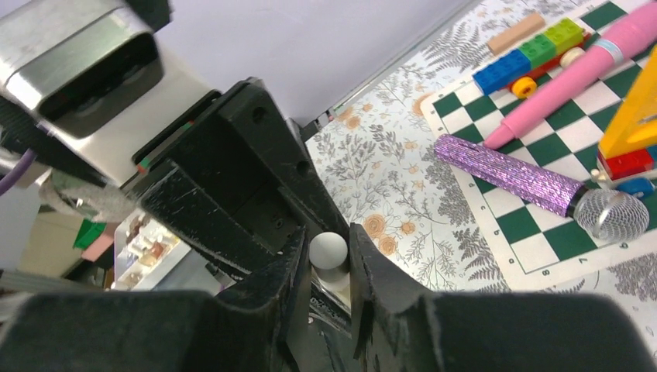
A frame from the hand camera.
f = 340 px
Of the two, pixel (624, 121) and pixel (352, 101), which is closest to the camera?

pixel (624, 121)

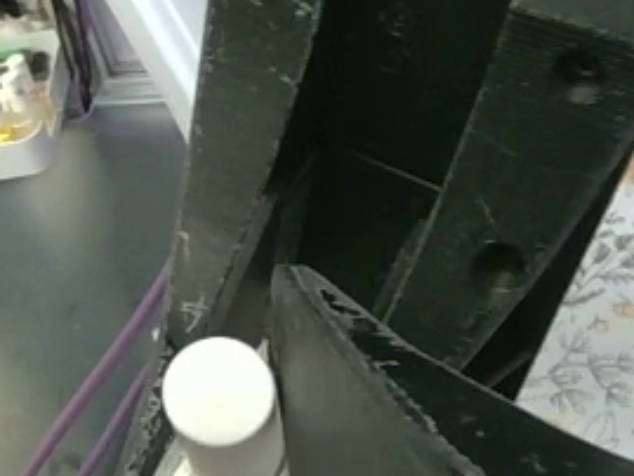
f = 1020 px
Of the two, pixel (399, 210) and pixel (192, 387), which is closest to the camera?

pixel (192, 387)

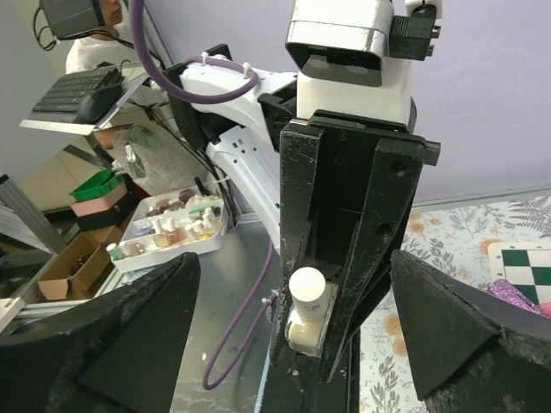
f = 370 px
Of the two, pixel (77, 350) and pixel (456, 132), which is closest to the camera?

pixel (77, 350)

